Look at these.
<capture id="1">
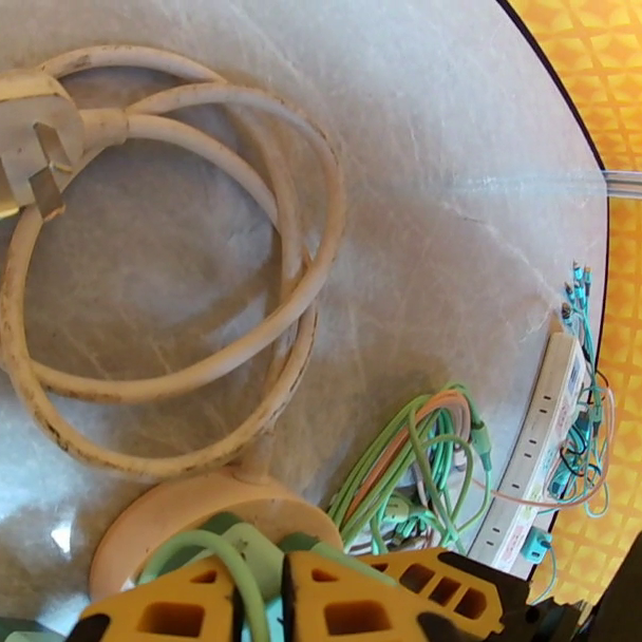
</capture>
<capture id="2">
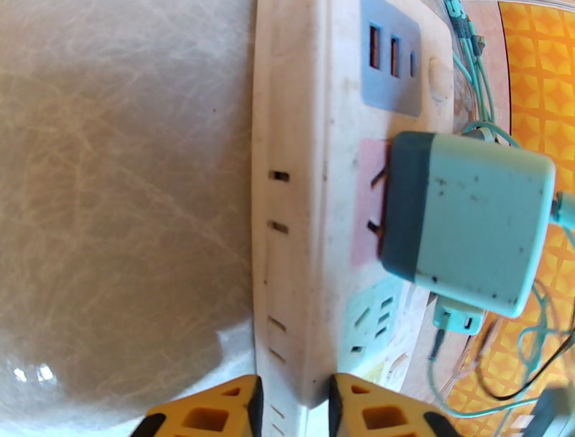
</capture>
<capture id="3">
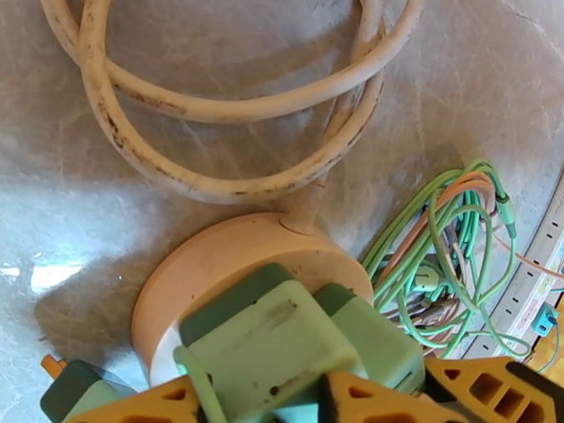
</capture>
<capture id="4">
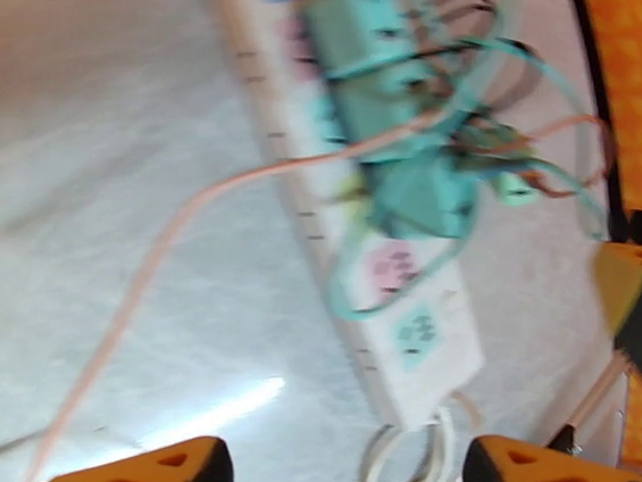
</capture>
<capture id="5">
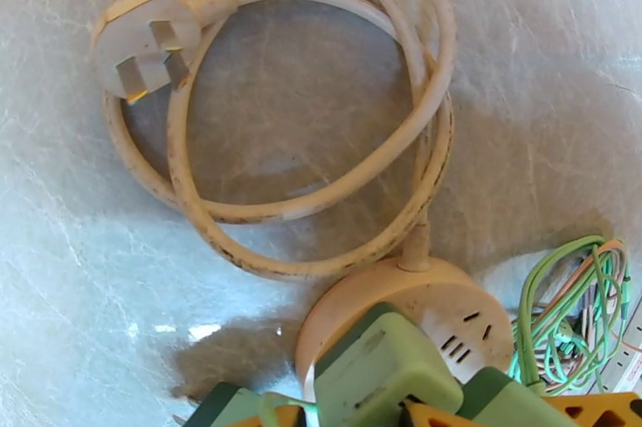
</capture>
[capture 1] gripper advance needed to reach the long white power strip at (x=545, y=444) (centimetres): 18
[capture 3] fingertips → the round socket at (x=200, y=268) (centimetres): 5
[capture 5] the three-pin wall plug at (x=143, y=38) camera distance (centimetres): 8
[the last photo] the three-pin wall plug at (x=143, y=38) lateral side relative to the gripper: left
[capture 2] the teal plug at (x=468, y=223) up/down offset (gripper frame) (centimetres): up: 6
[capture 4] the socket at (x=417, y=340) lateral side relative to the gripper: right
